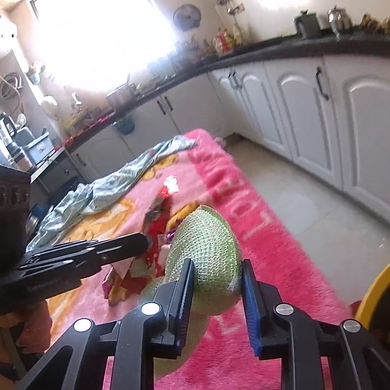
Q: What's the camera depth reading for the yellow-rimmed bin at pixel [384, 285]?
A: 187 millimeters
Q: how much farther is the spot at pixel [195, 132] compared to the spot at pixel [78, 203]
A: 114 millimeters
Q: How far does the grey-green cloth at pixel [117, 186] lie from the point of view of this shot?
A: 678 millimeters
